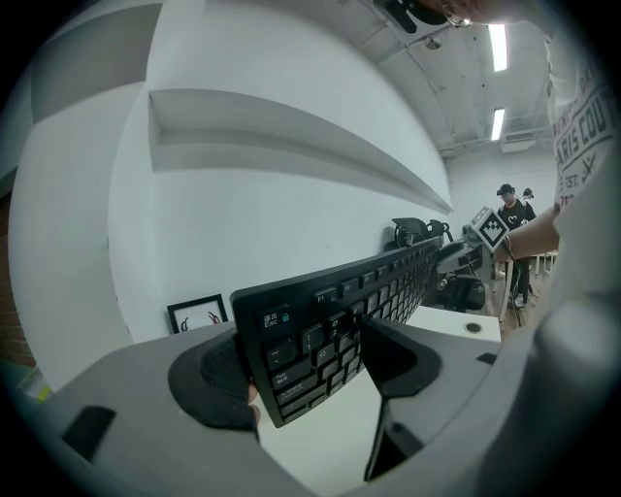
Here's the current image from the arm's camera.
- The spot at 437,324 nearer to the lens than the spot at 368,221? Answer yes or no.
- Yes
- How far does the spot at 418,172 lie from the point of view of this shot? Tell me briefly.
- Measured from the camera, the spot at 418,172 is 96.8cm away.
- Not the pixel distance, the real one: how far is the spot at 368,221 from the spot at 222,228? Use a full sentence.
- Between the spot at 368,221 and the spot at 222,228, the distance is 69.6cm.
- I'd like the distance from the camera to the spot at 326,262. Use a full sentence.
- The z-distance from the camera to the spot at 326,262 is 59.4cm.
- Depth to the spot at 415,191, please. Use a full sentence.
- From the viewpoint of this photo, the spot at 415,191 is 132.8cm away.
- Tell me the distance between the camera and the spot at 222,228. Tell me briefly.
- The scene depth at the spot at 222,228 is 38.4cm.
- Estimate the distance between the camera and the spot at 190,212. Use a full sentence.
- The z-distance from the camera to the spot at 190,212 is 33.2cm.
